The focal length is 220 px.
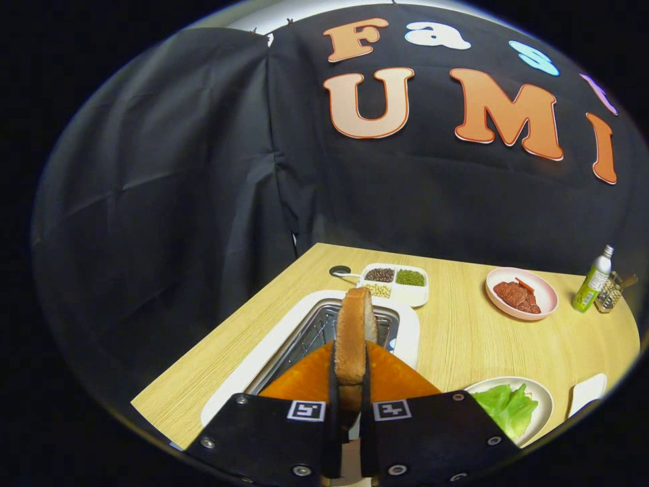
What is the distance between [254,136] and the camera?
2.445 feet

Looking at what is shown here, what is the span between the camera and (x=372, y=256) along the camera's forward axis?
644 mm

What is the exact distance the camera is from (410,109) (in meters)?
0.541

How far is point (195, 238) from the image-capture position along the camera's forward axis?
66.9 centimetres

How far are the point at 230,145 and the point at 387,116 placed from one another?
1.824 feet

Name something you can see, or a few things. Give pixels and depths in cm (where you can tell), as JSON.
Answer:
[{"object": "small wire holder", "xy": [612, 294]}, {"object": "spoon", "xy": [339, 271], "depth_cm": 57.5}, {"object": "white toaster", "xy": [263, 359], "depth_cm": 14.5}, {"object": "white plate", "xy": [545, 400]}, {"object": "pink plate", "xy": [544, 291]}]

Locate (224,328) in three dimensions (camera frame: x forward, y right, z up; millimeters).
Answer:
(374, -202, -186)

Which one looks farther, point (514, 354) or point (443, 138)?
point (443, 138)

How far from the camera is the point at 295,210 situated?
0.952m

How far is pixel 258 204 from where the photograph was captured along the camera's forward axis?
2.764ft

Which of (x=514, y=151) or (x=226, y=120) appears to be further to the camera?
(x=226, y=120)

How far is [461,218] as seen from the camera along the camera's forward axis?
60.5 cm

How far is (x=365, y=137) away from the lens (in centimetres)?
67.6

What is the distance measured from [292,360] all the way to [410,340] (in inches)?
3.94

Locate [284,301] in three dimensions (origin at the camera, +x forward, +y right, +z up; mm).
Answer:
(464, -90, -143)

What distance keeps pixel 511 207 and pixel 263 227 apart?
904 mm

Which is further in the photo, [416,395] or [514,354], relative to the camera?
[514,354]
